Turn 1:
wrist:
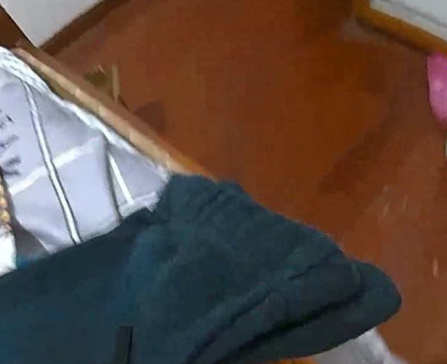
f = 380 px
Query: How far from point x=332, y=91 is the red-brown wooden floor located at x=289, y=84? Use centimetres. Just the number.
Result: 12.0
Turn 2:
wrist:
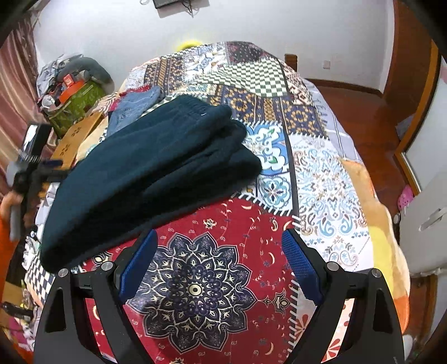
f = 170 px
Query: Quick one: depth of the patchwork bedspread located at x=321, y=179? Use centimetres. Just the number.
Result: 23.2
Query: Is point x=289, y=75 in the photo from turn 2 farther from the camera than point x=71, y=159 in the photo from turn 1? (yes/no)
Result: Yes
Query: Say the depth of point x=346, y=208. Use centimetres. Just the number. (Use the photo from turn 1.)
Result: 76.5
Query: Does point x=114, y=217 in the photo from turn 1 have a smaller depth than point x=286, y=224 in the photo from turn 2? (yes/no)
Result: No
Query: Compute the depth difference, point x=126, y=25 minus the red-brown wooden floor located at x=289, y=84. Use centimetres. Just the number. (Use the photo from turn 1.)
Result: 41.8
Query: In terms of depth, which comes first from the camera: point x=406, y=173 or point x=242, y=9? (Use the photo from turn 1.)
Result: point x=406, y=173
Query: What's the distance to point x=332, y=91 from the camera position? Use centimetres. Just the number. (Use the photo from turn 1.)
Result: 96.6
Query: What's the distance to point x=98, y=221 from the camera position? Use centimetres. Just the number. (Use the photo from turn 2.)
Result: 14.2
